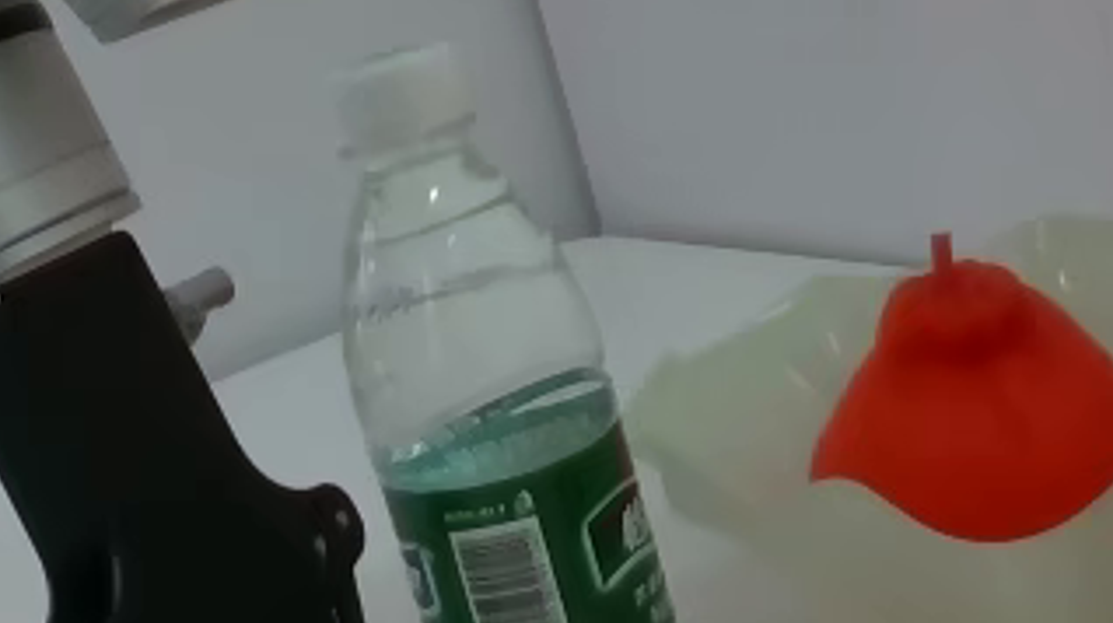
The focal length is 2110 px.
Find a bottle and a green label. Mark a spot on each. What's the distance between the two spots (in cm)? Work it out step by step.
Bottle: at (474, 348), depth ≈ 47.9 cm
Green label: at (537, 582), depth ≈ 47.9 cm
Gap in the image plane ≈ 5.5 cm
Depth gap = 47.9 − 47.9 = 0.0 cm
Straight-line distance = √(gap in the image plane² + depth gap²) = √(5.5² + 0.0²) = 5.5 cm
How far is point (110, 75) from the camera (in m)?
0.966
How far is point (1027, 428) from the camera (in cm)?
53.0
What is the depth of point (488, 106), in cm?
105.0
